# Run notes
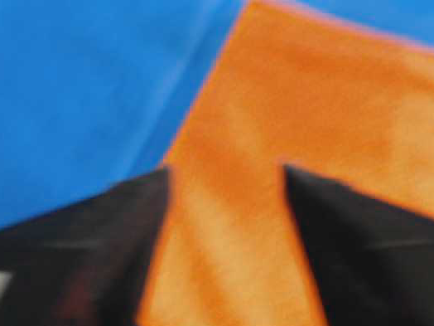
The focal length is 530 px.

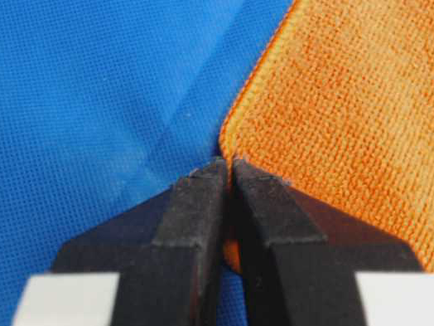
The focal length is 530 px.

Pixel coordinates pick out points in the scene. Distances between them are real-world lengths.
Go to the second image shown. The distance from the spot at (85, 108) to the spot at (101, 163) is 0.017 metres.
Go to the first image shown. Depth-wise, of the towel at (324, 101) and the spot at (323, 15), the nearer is the towel at (324, 101).
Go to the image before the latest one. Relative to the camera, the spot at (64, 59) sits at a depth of 0.382 metres.
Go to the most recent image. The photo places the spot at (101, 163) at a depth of 0.149 metres.
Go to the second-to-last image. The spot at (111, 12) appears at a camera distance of 0.414 metres.
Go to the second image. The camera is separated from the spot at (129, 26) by 0.159 metres.
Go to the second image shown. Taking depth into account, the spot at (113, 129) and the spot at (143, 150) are 0.011 metres apart.
